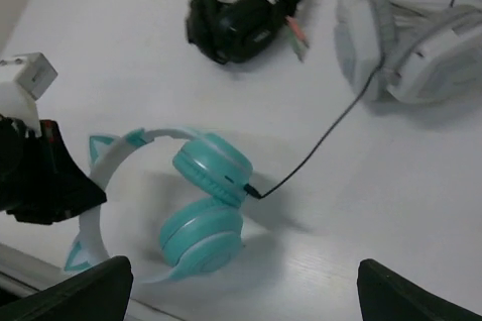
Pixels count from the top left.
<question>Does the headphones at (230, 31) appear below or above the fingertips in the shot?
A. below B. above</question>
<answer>B</answer>
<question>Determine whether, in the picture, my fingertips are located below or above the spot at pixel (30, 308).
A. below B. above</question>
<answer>B</answer>
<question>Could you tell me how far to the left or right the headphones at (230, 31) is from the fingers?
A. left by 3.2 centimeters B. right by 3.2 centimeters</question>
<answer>A</answer>
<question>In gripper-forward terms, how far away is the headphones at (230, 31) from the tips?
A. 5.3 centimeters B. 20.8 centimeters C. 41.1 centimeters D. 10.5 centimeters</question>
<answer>C</answer>
